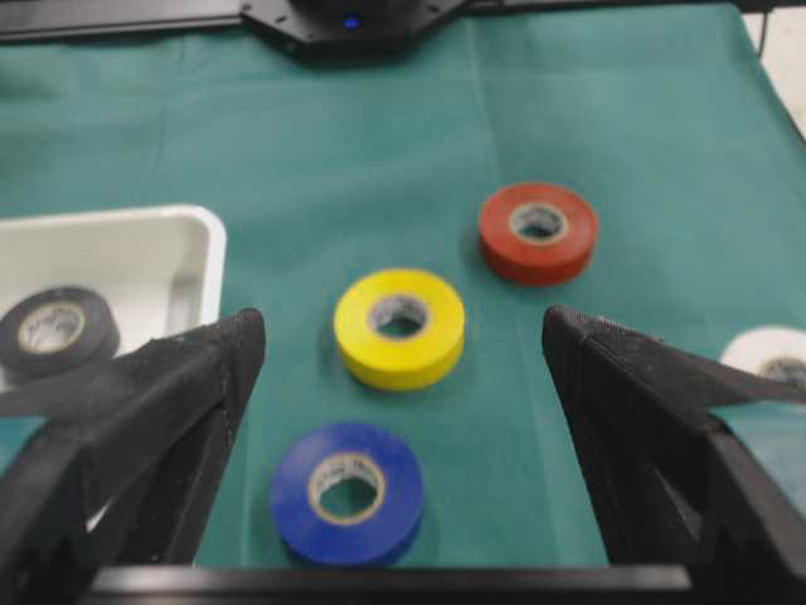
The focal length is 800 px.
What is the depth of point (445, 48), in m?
0.68
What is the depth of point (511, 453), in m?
0.42
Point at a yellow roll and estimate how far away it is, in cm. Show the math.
Location: (387, 362)
Endpoints: (334, 329), (464, 329)
Size in the image = 464 - 334 = 130 px
Physical size: about 7.3 cm
Distance = focal length * physical size / size in the image = 800 * 7.3 / 130 = 44.9 cm
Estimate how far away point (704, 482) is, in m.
0.10
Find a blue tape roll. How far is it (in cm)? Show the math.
Location: (336, 453)
Endpoints: (270, 494), (422, 494)
Size in the image = 422 - 270 = 152 px
Physical size: about 7.4 cm
Distance = focal length * physical size / size in the image = 800 * 7.4 / 152 = 38.9 cm
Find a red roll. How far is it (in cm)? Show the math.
Location: (538, 230)
Endpoints: (480, 233), (597, 233)
Size in the image = 597 - 480 = 117 px
Physical size: about 7.2 cm
Distance = focal length * physical size / size in the image = 800 * 7.2 / 117 = 49.2 cm
